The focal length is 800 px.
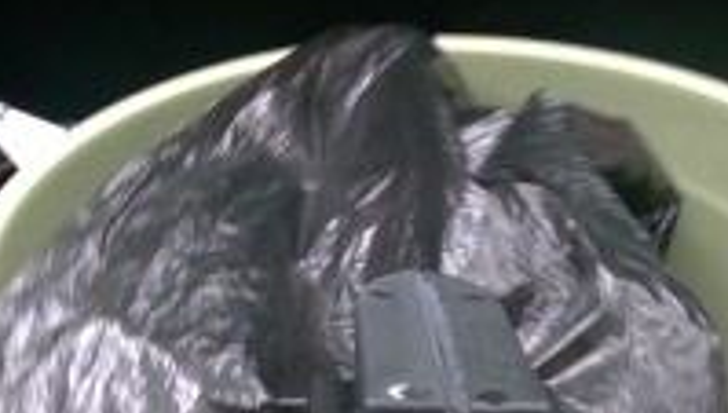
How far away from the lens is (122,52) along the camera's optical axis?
1.207 meters

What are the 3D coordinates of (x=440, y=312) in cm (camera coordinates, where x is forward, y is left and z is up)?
(10.1, -1.0, -1.4)

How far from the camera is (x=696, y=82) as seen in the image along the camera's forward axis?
0.245m

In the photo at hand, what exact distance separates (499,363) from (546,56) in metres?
0.197

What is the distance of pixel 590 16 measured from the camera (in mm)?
1442

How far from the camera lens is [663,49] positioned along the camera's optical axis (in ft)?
5.022

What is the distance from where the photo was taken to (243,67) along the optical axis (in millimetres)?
256

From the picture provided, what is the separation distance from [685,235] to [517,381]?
0.190 metres

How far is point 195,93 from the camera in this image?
9.68 inches

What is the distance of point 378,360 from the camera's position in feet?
0.284

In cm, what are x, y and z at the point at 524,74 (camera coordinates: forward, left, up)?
(27.0, -5.3, 4.3)

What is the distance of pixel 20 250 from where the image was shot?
182 mm

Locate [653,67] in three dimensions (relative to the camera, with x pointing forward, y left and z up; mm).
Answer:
(253, -89, 42)

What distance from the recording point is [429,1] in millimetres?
1328
